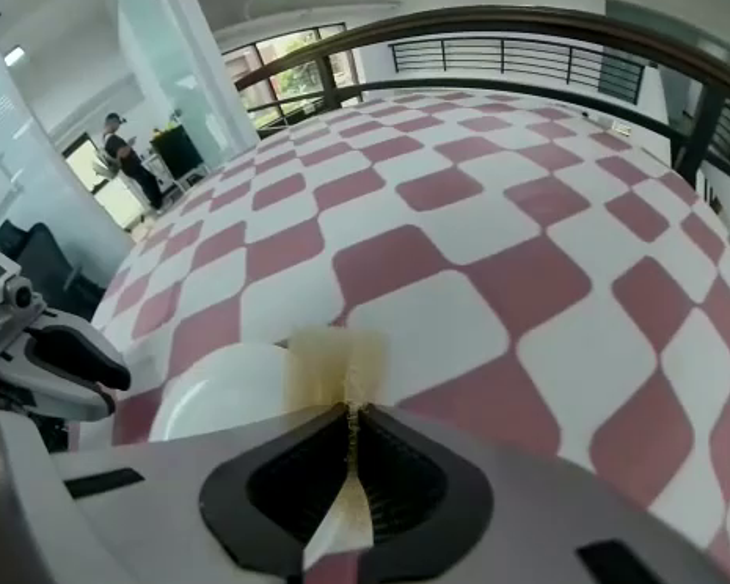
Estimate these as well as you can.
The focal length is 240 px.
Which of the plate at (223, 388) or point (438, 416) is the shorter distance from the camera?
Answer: Point (438, 416)
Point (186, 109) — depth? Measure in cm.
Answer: 117.8 centimeters
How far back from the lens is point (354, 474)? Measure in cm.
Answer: 10.4 centimeters
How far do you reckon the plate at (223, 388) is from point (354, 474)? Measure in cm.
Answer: 10.5 centimeters
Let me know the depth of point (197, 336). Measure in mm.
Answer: 186 millimeters
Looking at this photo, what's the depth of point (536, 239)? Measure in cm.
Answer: 16.7 centimeters
